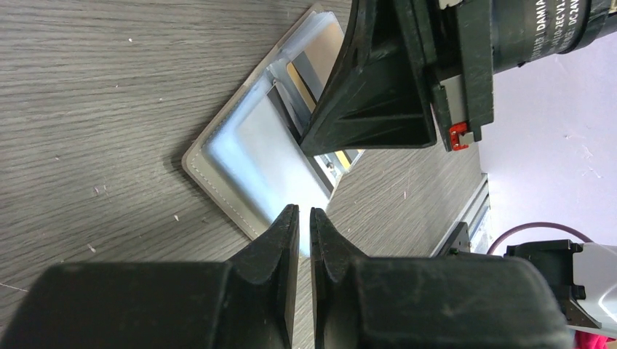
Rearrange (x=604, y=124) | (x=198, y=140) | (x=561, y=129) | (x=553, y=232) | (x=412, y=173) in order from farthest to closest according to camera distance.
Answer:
(x=553, y=232) → (x=561, y=129) → (x=604, y=124) → (x=412, y=173) → (x=198, y=140)

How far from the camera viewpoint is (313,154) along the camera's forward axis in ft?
0.650

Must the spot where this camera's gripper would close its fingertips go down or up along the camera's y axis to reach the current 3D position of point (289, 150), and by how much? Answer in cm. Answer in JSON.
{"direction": "up", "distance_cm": 3.3}

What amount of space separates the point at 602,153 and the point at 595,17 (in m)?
0.557

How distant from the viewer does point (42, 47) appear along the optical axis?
108mm

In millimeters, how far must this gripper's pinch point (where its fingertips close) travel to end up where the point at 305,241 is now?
53

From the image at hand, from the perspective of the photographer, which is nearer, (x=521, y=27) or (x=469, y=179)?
(x=521, y=27)

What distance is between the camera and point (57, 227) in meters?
0.110

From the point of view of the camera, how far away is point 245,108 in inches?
6.26

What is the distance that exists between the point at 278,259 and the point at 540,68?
0.632 meters

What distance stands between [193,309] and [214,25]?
6.40 inches

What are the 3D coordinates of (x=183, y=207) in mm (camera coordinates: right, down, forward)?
(-58, 14, 146)

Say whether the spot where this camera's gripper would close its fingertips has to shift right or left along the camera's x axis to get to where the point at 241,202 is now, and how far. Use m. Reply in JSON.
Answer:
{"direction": "left", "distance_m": 0.032}

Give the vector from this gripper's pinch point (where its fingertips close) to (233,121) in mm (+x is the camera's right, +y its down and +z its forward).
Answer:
(-34, -44, 3)

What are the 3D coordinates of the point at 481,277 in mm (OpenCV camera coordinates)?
(18, 11, 33)

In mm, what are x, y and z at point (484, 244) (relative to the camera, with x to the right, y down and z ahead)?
(328, 127, 582)

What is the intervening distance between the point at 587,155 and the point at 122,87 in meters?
0.681

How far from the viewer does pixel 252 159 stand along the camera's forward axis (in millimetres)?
160

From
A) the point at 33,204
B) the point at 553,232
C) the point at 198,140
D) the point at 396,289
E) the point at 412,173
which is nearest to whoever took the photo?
the point at 396,289

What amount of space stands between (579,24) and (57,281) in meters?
0.164

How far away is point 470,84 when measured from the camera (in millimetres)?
123

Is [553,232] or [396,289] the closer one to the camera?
[396,289]

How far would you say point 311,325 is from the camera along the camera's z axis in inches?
8.43

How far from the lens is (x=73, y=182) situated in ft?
0.374

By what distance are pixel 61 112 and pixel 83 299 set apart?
110 mm

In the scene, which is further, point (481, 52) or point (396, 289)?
point (481, 52)

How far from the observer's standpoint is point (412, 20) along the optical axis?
0.115 m
